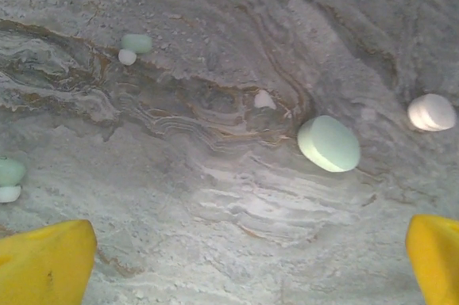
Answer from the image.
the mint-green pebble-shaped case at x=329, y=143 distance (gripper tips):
19.0 cm
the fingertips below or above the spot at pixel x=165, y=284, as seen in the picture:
above
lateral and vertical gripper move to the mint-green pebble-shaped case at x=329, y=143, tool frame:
7.0 cm to the right and 6.4 cm down
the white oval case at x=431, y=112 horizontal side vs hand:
right
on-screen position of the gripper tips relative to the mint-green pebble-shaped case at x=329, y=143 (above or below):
below
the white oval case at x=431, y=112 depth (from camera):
35.2 cm
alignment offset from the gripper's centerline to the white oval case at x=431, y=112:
20.9 cm to the right and 7.5 cm down
